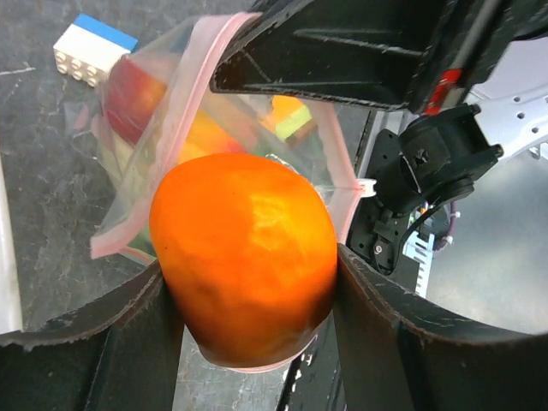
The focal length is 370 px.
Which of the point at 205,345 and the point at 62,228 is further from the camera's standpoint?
the point at 62,228

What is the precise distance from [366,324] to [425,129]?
12.48 inches

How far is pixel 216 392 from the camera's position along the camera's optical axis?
1.065ft

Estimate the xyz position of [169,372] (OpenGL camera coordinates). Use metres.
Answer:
(-0.031, -0.049, -0.108)

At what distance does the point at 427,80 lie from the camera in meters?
0.143

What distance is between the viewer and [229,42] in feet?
0.447

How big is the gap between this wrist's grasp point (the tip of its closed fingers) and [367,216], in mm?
322

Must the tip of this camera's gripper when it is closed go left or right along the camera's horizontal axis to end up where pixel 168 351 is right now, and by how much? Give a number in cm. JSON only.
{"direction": "left", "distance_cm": 2.5}

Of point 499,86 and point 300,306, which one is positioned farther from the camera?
point 499,86

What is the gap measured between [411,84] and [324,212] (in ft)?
0.239

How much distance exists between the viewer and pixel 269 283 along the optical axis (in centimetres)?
10.0

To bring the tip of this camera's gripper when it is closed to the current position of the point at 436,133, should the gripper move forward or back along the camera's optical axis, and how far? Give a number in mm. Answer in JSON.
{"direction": "forward", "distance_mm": 211}

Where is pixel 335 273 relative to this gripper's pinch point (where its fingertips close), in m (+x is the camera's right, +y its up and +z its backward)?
(0.026, -0.004, 0.025)

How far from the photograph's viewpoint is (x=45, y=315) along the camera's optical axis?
0.980ft

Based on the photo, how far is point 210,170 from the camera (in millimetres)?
107

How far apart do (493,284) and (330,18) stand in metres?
0.481

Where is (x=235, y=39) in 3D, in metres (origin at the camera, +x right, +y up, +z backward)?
(-0.014, 0.061, -0.136)

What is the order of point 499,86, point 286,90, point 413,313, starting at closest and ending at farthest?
point 413,313
point 286,90
point 499,86

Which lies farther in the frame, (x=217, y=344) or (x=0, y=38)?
(x=0, y=38)

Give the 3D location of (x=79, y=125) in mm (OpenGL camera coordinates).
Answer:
(-198, 81, -370)

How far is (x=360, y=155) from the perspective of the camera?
500 mm

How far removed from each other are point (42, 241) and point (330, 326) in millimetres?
288

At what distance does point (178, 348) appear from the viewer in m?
0.120

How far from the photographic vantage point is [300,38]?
0.447 ft

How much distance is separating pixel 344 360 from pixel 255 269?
47mm

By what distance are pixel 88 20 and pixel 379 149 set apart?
37.8 cm

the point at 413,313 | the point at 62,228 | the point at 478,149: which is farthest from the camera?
the point at 478,149
